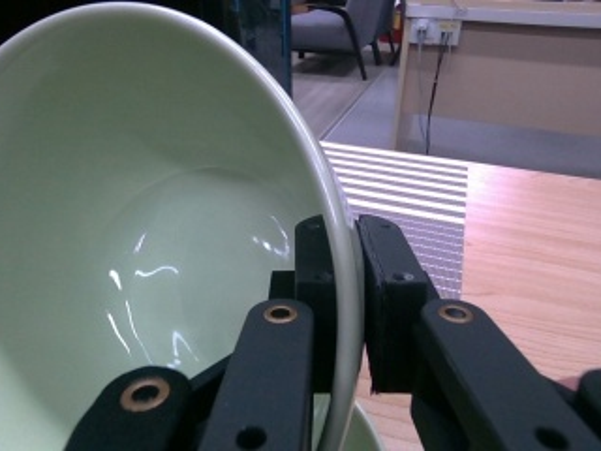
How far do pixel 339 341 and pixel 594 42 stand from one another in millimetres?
1667

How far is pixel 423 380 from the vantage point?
0.070 meters

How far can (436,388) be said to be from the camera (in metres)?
0.065

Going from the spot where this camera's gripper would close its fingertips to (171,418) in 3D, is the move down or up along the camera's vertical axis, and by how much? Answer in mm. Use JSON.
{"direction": "down", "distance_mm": 18}

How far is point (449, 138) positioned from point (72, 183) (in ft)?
7.678

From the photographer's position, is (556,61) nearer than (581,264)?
No

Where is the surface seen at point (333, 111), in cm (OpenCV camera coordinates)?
(20.4, -69.9, 250.5)

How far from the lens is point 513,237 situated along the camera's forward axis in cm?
38.1

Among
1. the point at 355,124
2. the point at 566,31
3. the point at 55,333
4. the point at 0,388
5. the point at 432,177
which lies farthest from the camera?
the point at 355,124

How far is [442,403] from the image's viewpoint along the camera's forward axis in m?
0.064

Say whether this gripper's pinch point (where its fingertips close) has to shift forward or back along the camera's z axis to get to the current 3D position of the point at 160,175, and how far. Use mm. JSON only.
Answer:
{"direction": "forward", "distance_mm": 44}

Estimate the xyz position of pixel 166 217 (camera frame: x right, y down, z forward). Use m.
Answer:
(-0.053, -0.003, 0.163)

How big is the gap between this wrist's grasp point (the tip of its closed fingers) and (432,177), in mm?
404

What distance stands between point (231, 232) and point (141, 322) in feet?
0.184

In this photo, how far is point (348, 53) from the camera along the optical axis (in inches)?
111.49

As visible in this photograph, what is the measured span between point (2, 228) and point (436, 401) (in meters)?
0.141

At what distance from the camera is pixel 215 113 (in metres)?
0.129

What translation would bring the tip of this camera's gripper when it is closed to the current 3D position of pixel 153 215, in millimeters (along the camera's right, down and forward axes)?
(-70, -11, 52)

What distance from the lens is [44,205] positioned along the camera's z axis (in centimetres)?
14.6

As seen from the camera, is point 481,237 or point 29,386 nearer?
point 29,386

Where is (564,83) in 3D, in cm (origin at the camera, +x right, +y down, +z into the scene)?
(91.7, -49.3, 138.4)

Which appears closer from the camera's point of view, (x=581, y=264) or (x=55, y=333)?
(x=55, y=333)

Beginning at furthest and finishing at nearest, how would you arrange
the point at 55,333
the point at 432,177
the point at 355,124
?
1. the point at 355,124
2. the point at 432,177
3. the point at 55,333

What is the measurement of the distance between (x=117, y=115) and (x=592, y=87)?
1679mm

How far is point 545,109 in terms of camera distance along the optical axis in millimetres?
1444

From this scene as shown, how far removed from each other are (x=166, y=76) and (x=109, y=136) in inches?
1.67

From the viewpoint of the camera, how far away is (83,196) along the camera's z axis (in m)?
0.154
